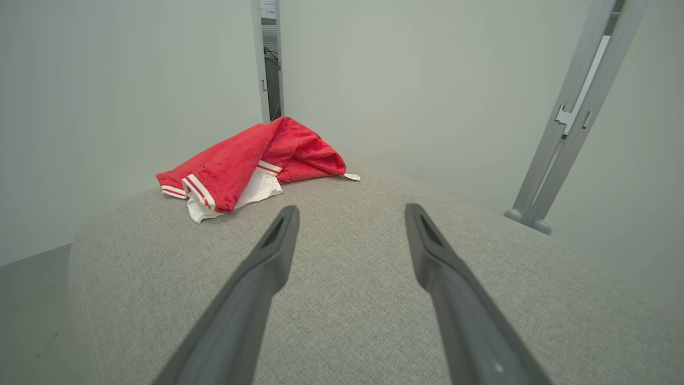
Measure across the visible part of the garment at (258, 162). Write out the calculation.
Physical size ≈ 27.4 cm
Endpoints: (167, 194), (323, 141)
Apparent size = √((323 - 167)² + (194 - 141)²) = 165 px
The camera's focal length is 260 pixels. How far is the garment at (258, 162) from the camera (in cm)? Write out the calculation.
Distance from the camera = focal length · physical size / apparent size = 260 · 27.4 / 165 = 43.2 cm
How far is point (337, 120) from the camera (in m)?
1.016
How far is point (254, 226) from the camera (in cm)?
34.3
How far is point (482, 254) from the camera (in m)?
0.312
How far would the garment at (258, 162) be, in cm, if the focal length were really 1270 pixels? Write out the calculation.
Distance from the camera = focal length · physical size / apparent size = 1270 · 27.4 / 165 = 210.9 cm
